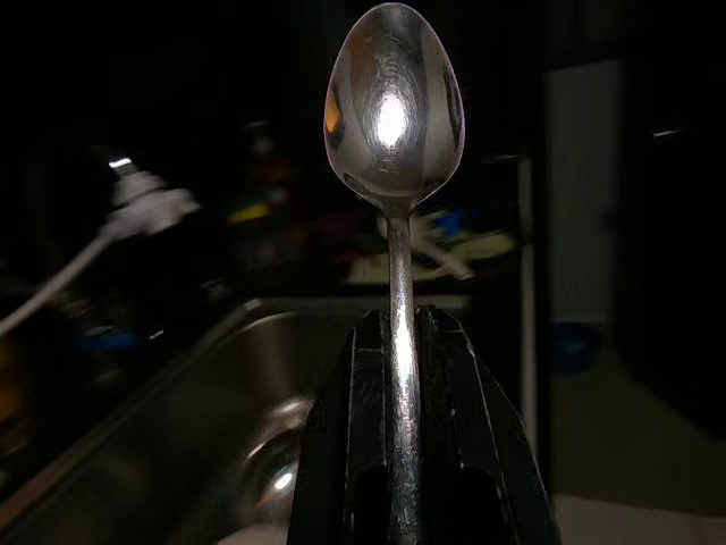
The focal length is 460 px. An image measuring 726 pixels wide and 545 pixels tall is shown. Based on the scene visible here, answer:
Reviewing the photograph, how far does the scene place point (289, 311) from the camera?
668 millimetres

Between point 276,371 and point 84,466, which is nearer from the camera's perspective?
point 84,466

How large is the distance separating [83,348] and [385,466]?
58.8 cm

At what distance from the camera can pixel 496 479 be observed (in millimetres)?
64

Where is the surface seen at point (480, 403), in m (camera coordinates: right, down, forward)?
(0.018, 0.022, 0.073)

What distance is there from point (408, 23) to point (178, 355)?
0.579 m

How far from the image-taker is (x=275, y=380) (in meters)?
0.693

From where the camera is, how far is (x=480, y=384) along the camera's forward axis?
0.077 meters

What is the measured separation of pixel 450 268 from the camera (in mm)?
720

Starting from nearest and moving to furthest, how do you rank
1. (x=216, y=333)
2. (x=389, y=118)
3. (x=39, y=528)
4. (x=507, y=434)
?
1. (x=507, y=434)
2. (x=389, y=118)
3. (x=39, y=528)
4. (x=216, y=333)

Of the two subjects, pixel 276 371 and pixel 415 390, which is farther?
pixel 276 371

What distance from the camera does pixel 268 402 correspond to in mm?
694

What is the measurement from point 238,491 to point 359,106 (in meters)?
0.592

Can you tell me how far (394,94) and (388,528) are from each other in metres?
0.105

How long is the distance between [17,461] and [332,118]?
21.46 inches

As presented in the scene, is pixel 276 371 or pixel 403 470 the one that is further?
pixel 276 371

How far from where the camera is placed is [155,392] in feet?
1.868

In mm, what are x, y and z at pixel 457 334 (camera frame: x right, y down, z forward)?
(18, 13, 90)

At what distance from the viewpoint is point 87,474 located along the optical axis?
1.580 ft

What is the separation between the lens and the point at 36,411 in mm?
529

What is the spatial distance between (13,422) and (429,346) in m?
0.586

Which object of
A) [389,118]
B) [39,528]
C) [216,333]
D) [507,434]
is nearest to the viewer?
[507,434]

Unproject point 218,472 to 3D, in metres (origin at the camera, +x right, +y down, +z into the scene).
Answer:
(-0.204, 0.281, 0.628)
